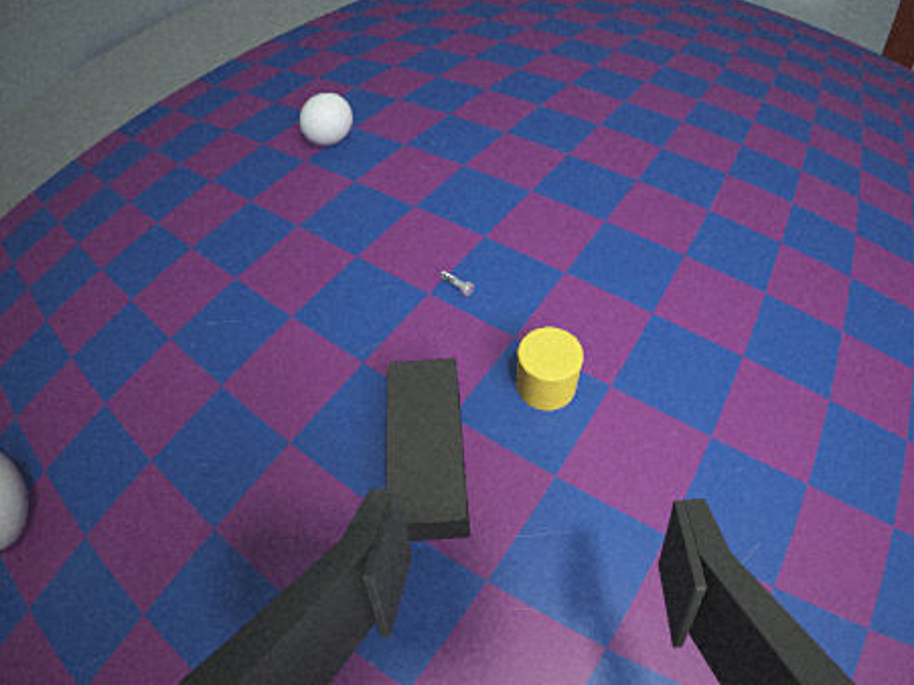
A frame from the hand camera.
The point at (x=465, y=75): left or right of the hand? Left, that's it.
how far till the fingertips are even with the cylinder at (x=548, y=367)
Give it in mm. Around 104 mm to go.
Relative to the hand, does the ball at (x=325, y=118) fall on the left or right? Left, that's it.
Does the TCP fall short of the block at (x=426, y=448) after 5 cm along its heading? yes
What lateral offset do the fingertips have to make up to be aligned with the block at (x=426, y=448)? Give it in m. 0.043 m to the left.
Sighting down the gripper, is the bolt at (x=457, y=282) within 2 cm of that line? no
